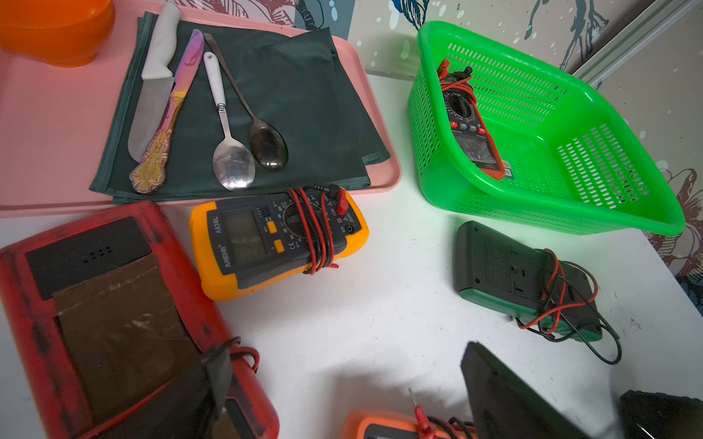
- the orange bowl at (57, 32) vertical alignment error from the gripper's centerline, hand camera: Up by 0.123 meters.
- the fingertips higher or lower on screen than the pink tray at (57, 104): Lower.
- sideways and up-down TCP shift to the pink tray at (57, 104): Left by 0.265 meters and up by 0.071 meters.
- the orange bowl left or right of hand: Left.
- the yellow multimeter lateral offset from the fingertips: Left by 0.076 meters.
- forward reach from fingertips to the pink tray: 0.181 meters.
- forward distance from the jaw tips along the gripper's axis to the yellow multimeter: 0.101 meters.
